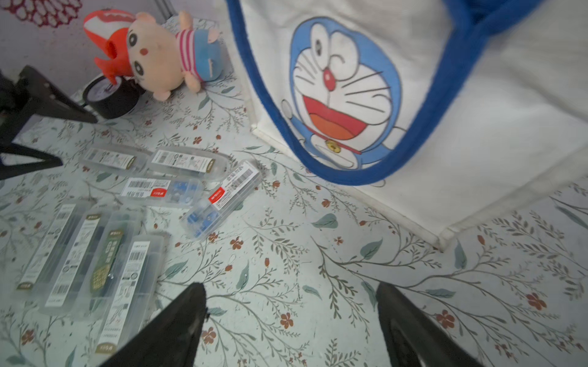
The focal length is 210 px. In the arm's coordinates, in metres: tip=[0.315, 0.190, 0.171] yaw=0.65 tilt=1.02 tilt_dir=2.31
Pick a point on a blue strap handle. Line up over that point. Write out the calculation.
Blue strap handle: pixel (482, 18)
Where the gripper would land: (313, 308)
Gap right in the picture ~ 0.080 m
Gap up in the picture ~ 0.082 m
Picture right, in the arm's axes = (cos(yaw), sin(yaw)) = (cos(0.65), sin(0.65)) = (0.796, 0.605)
Picture up, in the arm's axes = (-sin(yaw), cos(yaw)) = (-0.605, 0.796)
Move = gap right * picture right + gap up * picture up = 0.080 * (0.796, 0.605) + 0.082 * (-0.605, 0.796) = (0.014, 0.114) m
Goal = tip + move = (0.315, 0.190) + (0.014, 0.114) = (0.329, 0.304) m
Length of the move = sqrt(0.014**2 + 0.114**2) = 0.115 m
Lined up before moving (within 0.02 m)? 0.115 >= 0.02, so no
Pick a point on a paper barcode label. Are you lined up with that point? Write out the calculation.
Paper barcode label: pixel (184, 161)
Where the gripper would land: (313, 308)
Gap right in the picture ~ -0.197 m
Gap up in the picture ~ 0.190 m
Picture right, in the arm's axes = (cos(yaw), sin(yaw)) = (cos(0.65), sin(0.65)) = (0.796, 0.605)
Picture up, in the arm's axes = (-sin(yaw), cos(yaw)) = (-0.605, 0.796)
Move = gap right * picture right + gap up * picture up = -0.197 * (0.796, 0.605) + 0.190 * (-0.605, 0.796) = (-0.272, 0.032) m
Goal = tip + move = (0.315, 0.190) + (-0.272, 0.032) = (0.043, 0.222) m
Length of the move = sqrt((-0.272)**2 + 0.032**2) = 0.274 m
Lined up (within 0.02 m)? 0.274 >= 0.02, so no
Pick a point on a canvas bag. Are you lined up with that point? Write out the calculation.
Canvas bag: pixel (503, 149)
Where the gripper would land: (313, 308)
Gap right in the picture ~ 0.136 m
Gap up in the picture ~ 0.080 m
Picture right, in the arm's axes = (cos(yaw), sin(yaw)) = (cos(0.65), sin(0.65)) = (0.796, 0.605)
Picture up, in the arm's axes = (-sin(yaw), cos(yaw)) = (-0.605, 0.796)
Move = gap right * picture right + gap up * picture up = 0.136 * (0.796, 0.605) + 0.080 * (-0.605, 0.796) = (0.060, 0.146) m
Goal = tip + move = (0.315, 0.190) + (0.060, 0.146) = (0.375, 0.336) m
Length of the move = sqrt(0.060**2 + 0.146**2) = 0.158 m
Lined up (within 0.02 m)? 0.158 >= 0.02, so no
